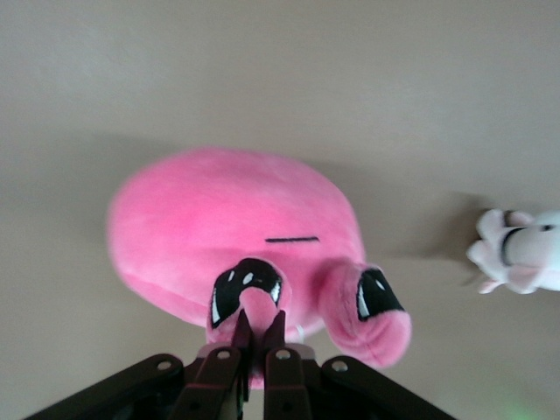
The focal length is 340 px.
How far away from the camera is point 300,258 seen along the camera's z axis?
0.656ft

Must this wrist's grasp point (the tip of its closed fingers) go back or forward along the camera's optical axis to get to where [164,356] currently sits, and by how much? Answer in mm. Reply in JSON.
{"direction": "back", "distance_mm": 50}

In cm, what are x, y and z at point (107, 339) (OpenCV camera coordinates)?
(-27.7, 19.7, 53.0)

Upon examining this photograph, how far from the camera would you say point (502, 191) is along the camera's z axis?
0.56 meters

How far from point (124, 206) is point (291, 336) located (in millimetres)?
154

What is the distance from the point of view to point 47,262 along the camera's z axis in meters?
0.48

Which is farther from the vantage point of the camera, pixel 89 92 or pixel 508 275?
pixel 508 275

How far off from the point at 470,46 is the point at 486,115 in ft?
0.34

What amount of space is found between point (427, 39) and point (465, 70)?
0.08 m

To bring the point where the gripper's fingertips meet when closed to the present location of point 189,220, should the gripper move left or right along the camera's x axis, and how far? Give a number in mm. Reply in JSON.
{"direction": "left", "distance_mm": 48}

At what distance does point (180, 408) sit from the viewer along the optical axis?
0.279 feet

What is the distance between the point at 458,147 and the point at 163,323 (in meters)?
0.54

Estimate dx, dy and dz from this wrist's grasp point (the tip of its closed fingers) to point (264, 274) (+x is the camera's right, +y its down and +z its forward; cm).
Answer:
(0.1, -3.2, 0.3)

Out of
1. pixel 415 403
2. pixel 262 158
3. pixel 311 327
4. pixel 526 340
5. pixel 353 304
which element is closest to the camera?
pixel 415 403

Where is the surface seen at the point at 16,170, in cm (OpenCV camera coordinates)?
(-34.7, -5.7, 43.8)

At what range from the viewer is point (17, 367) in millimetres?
520

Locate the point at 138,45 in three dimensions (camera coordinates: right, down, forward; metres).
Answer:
(-0.179, -0.210, 0.418)

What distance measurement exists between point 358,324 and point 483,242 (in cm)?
49.3

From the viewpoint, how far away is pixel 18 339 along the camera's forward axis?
1.663 ft

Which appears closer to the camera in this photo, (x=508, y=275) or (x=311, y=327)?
(x=311, y=327)

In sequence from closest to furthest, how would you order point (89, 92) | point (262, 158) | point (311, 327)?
point (311, 327)
point (262, 158)
point (89, 92)

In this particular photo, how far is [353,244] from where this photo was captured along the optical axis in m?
0.21

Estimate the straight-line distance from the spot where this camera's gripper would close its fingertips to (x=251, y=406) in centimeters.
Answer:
45.0

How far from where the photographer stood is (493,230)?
1.775 ft

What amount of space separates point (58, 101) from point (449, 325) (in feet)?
2.37

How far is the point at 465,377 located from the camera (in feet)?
2.23
